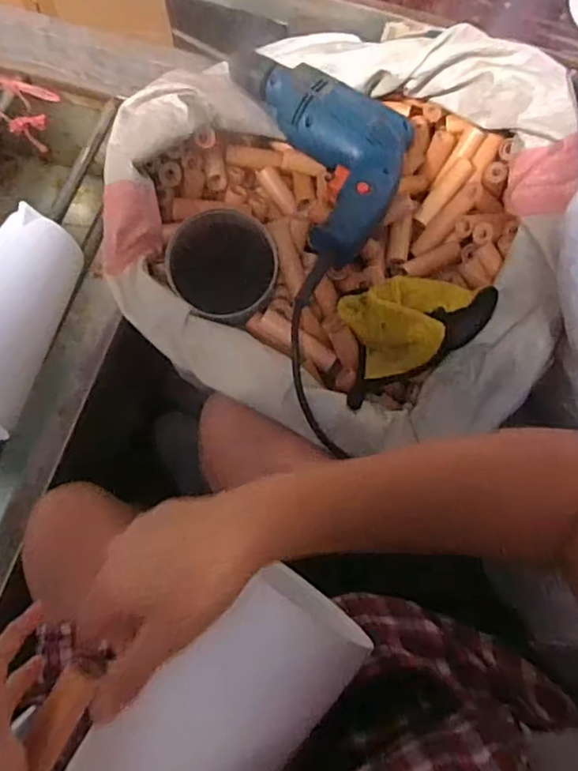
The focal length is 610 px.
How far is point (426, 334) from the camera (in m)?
0.55
